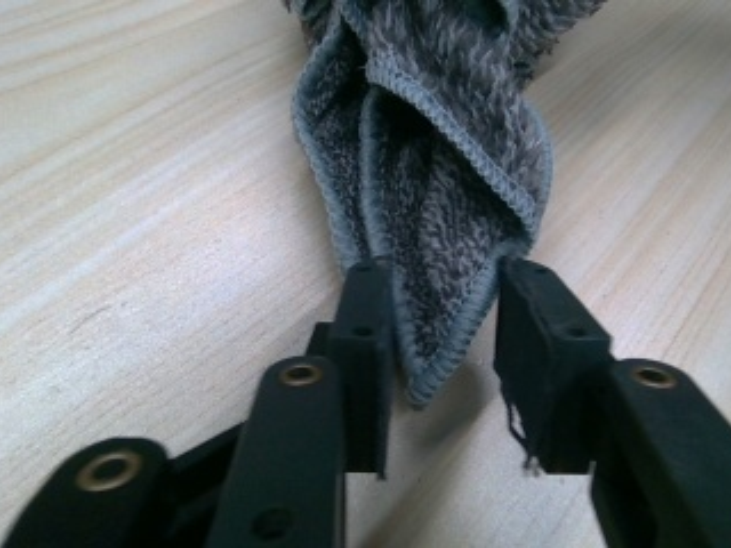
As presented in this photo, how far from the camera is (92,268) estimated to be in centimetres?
11.9

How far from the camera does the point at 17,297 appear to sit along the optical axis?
113 millimetres

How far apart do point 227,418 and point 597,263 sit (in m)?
0.104

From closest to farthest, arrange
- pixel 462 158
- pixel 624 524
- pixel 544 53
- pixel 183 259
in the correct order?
1. pixel 624 524
2. pixel 462 158
3. pixel 183 259
4. pixel 544 53

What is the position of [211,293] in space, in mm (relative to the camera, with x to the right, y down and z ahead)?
(-36, 5, 119)

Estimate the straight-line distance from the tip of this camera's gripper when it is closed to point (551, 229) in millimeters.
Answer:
48

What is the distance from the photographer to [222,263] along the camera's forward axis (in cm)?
12.3

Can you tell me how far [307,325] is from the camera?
0.384ft

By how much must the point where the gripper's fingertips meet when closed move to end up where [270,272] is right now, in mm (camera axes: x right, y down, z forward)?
(-41, -8, 10)

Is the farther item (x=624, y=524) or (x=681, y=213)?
(x=681, y=213)

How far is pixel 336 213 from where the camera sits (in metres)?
0.104

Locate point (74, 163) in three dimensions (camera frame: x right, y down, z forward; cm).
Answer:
(-7.4, -2.8, 13.2)

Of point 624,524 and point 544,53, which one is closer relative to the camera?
point 624,524

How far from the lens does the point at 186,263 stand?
0.399 ft

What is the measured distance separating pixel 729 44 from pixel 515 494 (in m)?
0.216

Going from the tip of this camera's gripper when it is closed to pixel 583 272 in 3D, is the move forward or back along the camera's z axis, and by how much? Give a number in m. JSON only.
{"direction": "forward", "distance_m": 0.020}

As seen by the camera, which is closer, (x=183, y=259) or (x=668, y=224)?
(x=183, y=259)

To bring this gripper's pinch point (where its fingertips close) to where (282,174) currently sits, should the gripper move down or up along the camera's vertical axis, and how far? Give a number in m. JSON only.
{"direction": "up", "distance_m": 0.035}

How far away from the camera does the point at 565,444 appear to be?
7.3cm

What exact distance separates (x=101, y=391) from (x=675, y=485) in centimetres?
10.3

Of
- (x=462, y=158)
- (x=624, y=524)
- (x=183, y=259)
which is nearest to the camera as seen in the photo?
(x=624, y=524)

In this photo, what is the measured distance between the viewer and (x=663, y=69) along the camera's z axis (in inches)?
7.26

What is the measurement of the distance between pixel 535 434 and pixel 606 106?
0.139 m

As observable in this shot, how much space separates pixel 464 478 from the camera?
10.4 centimetres

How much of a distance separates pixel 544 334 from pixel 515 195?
3.4cm

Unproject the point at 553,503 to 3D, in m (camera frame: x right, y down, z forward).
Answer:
(0.040, 0.049, 0.103)

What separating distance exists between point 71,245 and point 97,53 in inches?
2.63
